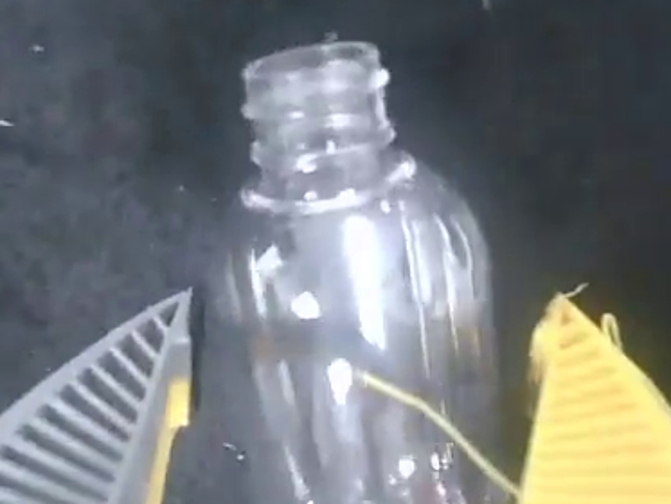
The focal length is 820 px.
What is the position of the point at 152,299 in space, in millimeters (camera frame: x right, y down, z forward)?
(-34, 9, 151)

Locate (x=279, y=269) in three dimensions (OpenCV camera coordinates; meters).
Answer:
(-0.007, 0.002, 0.109)

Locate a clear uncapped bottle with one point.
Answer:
(346, 213)

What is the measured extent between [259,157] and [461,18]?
0.044 metres

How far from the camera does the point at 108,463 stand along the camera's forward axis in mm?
94

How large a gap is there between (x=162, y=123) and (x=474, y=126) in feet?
0.174

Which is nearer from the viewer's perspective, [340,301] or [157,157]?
[340,301]

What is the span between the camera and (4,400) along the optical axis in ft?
0.519

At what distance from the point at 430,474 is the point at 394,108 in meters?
0.060

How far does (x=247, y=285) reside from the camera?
0.112 metres

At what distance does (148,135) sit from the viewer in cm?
13.9

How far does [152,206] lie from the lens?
0.144 metres

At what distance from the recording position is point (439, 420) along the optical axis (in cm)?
11.1

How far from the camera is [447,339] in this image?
0.368 feet

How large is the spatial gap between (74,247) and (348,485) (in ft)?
0.225

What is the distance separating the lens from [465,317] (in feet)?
0.375

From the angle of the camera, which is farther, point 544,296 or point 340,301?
point 544,296
